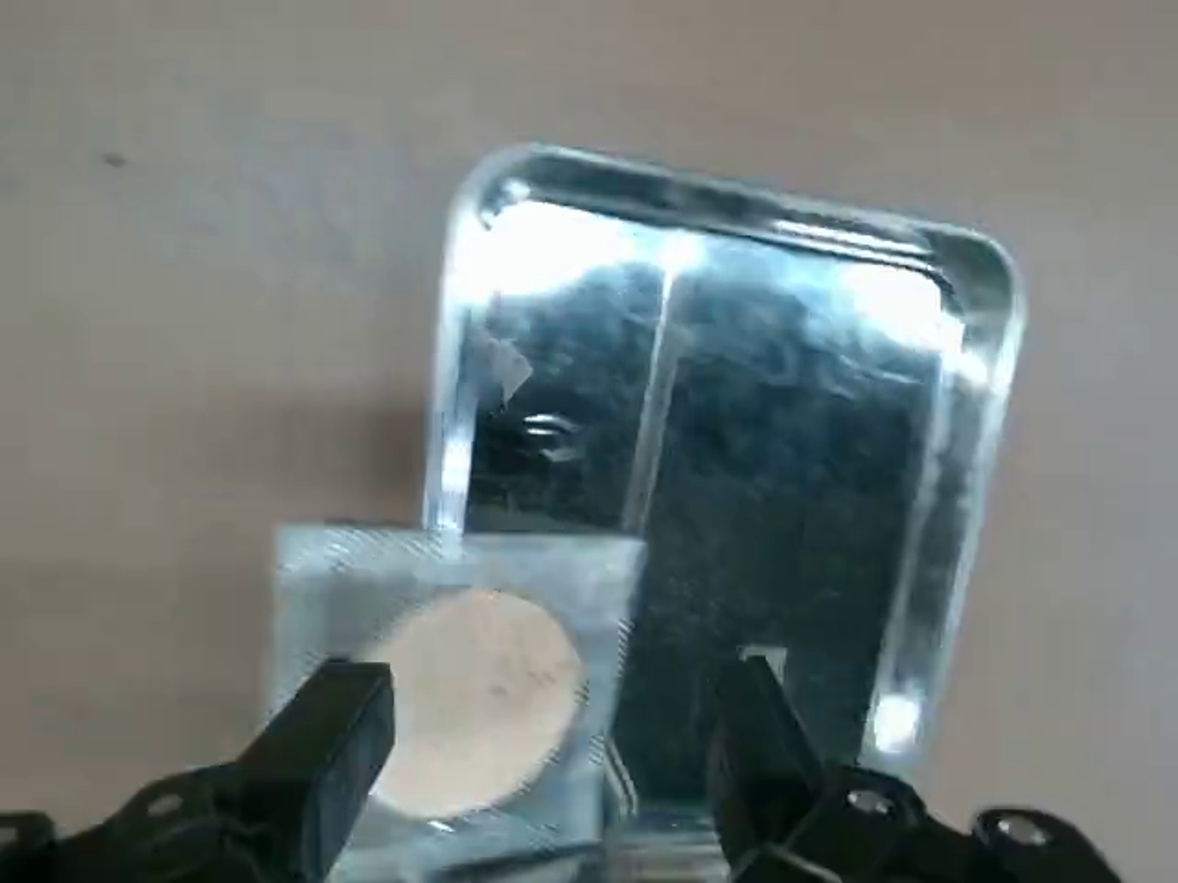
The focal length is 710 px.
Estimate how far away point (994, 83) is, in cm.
26.3
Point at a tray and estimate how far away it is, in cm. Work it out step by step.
Pixel: (750, 378)
Opposite edges: (625, 816), (754, 187)
Span in pixels = √((754 - 625)² + (816 - 187)²) = 642 px
Actual span ≈ 24.3 cm
Depth = focal length · actual span / span in pixels = 710 · 24.3 / 642 = 26.9 cm
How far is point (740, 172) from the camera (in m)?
0.251
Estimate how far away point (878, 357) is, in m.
0.273
